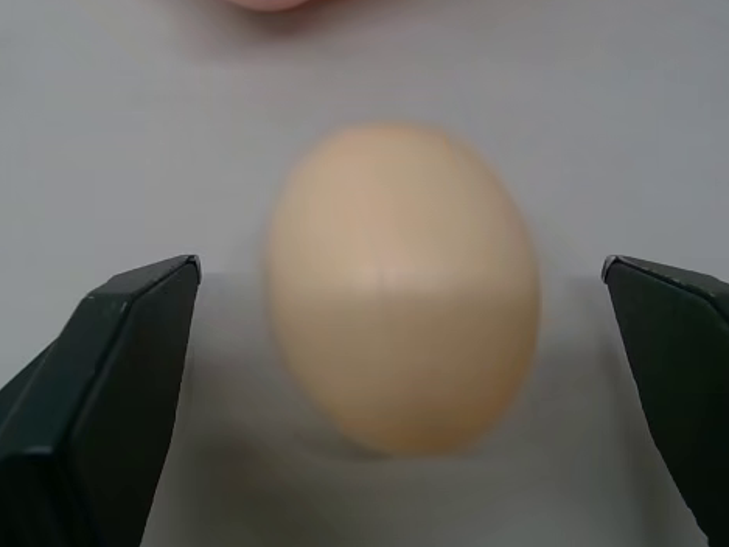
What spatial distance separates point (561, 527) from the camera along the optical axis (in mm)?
93

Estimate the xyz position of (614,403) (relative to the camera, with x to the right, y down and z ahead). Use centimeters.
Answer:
(4.0, 2.1, 10.1)

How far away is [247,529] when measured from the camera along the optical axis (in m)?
0.091

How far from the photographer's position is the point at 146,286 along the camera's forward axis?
0.267 ft

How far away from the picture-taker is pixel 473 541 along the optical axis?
9.3 centimetres

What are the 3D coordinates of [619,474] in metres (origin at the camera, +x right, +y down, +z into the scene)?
(0.039, 0.031, 0.096)

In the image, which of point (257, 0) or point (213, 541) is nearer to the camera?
point (213, 541)

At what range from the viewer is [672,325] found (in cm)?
8.5

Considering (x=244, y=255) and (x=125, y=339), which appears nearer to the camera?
(x=125, y=339)

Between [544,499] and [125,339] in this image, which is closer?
[125,339]

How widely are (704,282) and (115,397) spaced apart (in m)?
0.076

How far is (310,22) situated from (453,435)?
0.104 metres

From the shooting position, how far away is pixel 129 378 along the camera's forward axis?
0.233 ft

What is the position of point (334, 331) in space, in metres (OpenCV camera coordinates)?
(-0.004, 0.008, 0.083)

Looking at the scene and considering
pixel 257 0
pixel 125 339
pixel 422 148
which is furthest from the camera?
pixel 257 0

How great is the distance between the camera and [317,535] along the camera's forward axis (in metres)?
0.092

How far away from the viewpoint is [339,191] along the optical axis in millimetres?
85

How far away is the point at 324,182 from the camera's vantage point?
0.087 m

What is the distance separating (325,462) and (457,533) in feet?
0.074

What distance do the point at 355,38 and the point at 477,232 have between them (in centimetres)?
7.6

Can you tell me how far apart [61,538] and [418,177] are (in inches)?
2.41

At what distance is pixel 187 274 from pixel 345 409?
0.113ft

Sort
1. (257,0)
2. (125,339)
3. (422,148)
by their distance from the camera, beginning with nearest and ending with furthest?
(125,339), (422,148), (257,0)
